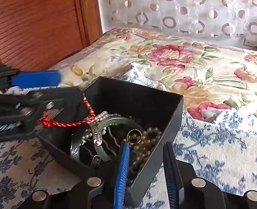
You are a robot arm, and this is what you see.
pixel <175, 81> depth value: 812 mm
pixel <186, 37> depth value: 1856 mm
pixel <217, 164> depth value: 188 mm
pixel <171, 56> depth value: 1028 mm
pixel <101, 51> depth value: 1090 mm
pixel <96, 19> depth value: 2100 mm
